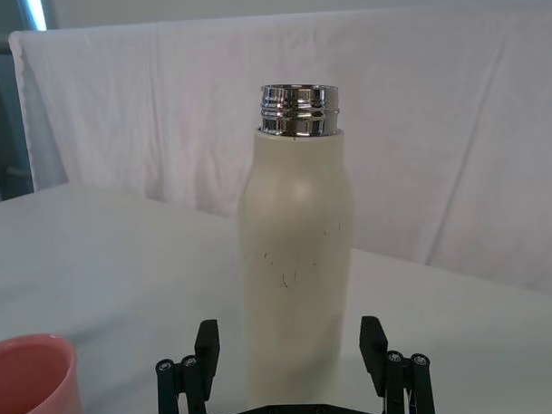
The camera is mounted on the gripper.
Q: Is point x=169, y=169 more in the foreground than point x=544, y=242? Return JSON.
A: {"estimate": false}
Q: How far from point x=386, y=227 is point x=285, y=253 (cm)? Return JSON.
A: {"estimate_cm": 37.9}
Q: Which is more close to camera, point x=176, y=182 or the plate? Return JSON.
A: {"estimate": null}
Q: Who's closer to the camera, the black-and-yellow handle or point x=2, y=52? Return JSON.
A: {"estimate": null}
